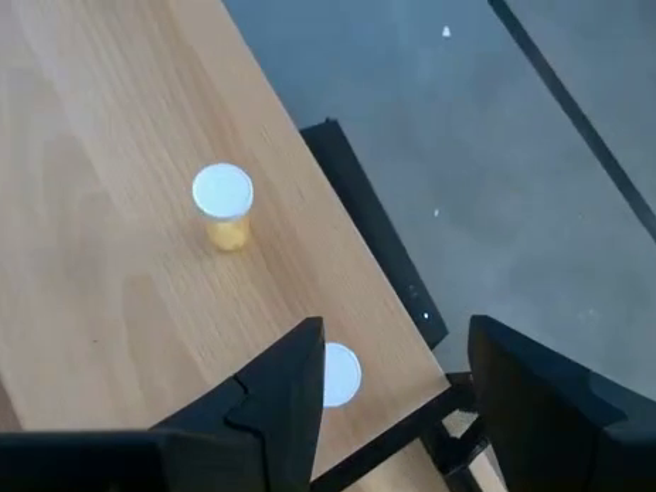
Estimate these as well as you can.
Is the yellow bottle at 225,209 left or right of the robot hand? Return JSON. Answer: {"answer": "left"}
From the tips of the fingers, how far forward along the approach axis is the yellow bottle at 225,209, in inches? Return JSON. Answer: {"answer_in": 4.1}
